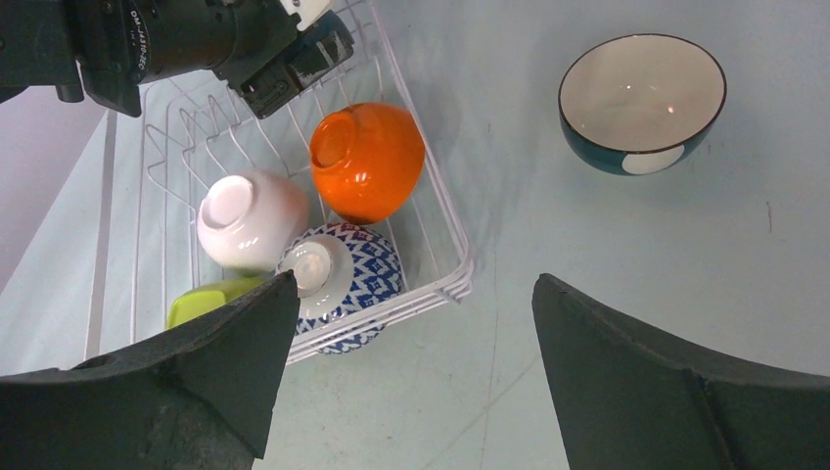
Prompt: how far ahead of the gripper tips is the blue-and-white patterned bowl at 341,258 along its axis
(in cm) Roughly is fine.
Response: Roughly 11 centimetres ahead of the tips.

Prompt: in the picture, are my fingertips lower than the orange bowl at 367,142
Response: Yes.

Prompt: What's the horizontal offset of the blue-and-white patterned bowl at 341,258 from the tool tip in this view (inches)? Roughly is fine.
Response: Around 2 inches to the left.

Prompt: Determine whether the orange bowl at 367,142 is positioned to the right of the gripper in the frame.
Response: No

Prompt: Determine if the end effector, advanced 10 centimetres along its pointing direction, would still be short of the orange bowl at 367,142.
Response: Yes

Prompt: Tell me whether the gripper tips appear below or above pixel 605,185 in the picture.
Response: The gripper tips appear below pixel 605,185 in the picture.

